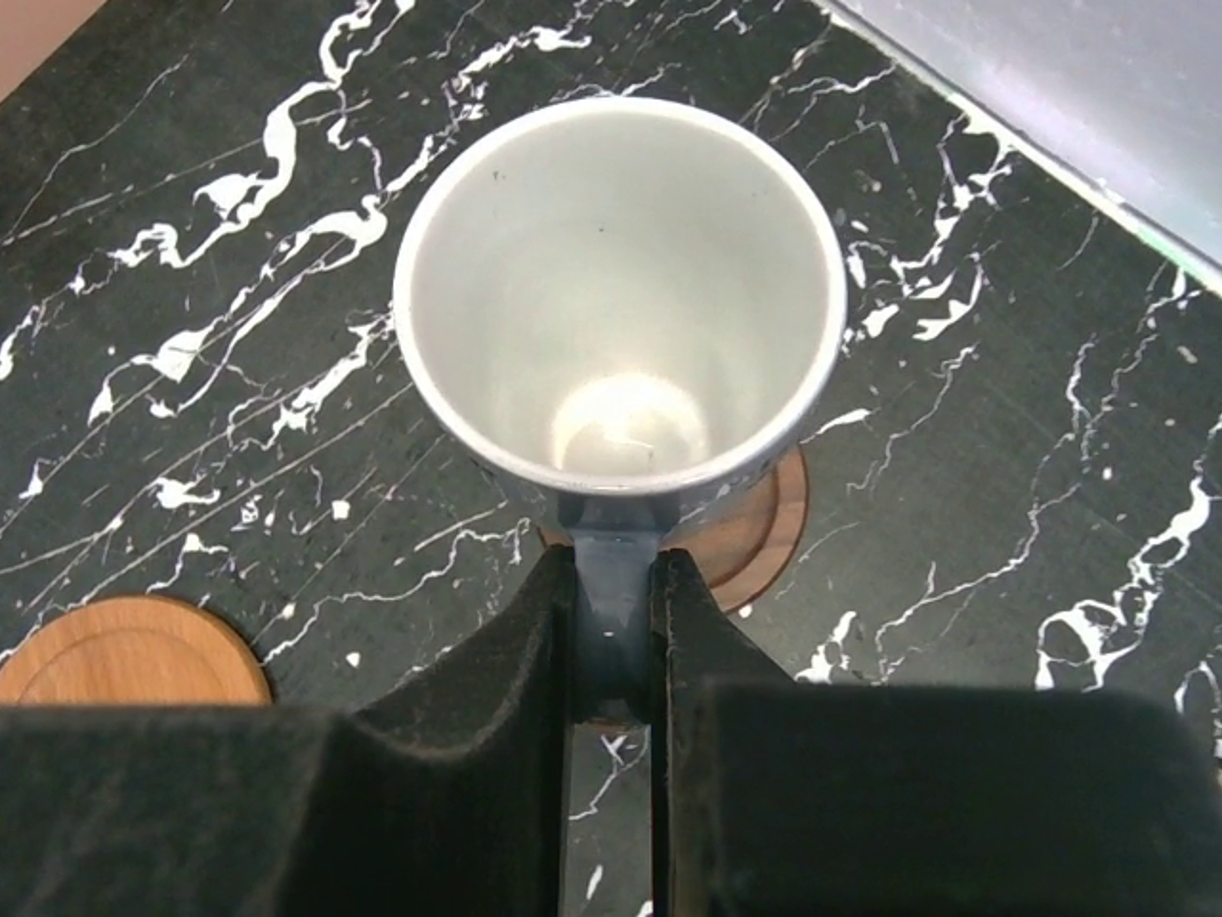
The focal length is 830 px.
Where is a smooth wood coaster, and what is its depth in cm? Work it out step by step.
Location: (140, 648)
Edges: (18, 650), (249, 650)
Size in the image = 249 - 18 = 231 px
Real size ≈ 7.2 cm
Depth = focal length × real size / size in the image = 830 × 7.2 / 231 = 25.9 cm
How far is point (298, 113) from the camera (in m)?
0.300
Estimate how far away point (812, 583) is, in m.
0.271
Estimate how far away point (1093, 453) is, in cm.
28.2
